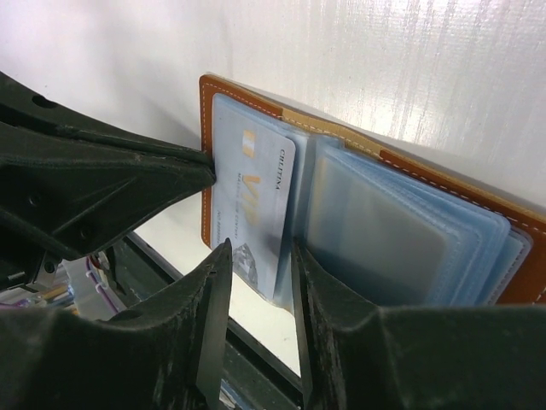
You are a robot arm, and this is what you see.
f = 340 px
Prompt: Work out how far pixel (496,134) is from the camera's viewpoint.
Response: 8.7 cm

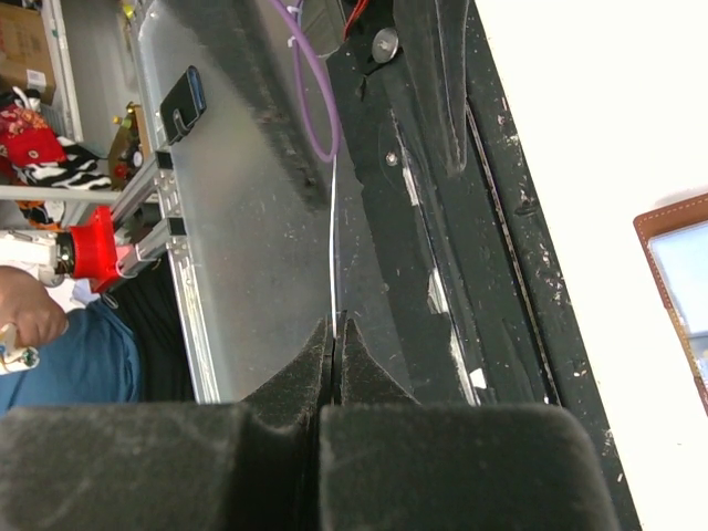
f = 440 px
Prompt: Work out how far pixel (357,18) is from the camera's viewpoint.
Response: 40.6 cm

